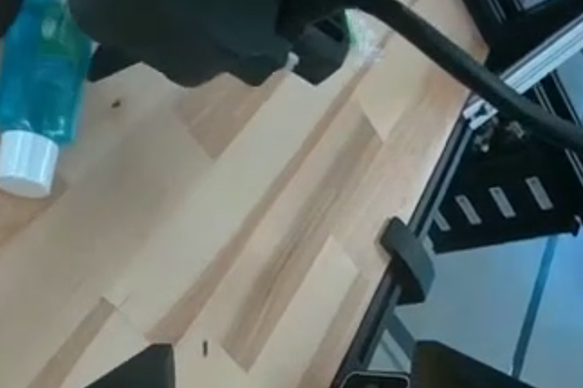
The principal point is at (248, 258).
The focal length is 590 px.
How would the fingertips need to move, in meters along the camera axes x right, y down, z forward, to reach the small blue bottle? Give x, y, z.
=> -0.097, -0.083, 0.130
